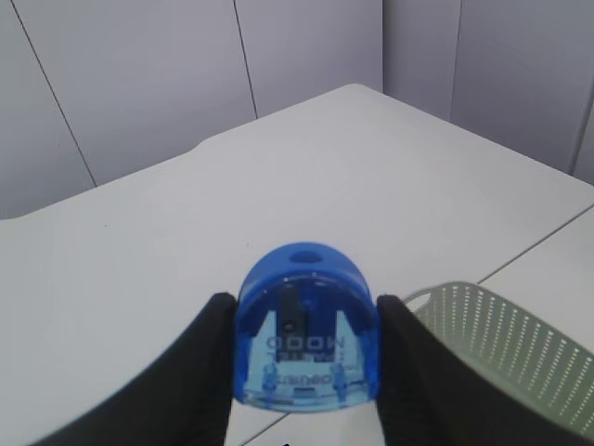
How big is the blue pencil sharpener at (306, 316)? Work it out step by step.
Real span ≈ 4.1 cm
Edge pixels: (306, 243), (306, 412)
Span in pixels = 412 - 243 = 169 px
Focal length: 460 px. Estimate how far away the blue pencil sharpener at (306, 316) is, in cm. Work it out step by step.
Distance from the camera = focal length · real span / span in pixels = 460 · 4.1 / 169 = 11.2 cm
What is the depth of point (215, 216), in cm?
73.4
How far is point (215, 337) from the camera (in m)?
0.094
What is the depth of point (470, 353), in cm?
48.0
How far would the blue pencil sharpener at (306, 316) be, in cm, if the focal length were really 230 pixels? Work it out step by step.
Distance from the camera = focal length · real span / span in pixels = 230 · 4.1 / 169 = 5.6 cm
